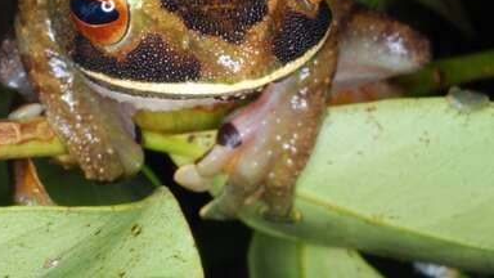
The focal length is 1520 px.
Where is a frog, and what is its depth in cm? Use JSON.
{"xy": [201, 48], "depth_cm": 12.6}
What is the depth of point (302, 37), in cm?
13.0
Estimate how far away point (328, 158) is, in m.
0.131
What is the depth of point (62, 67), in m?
0.140
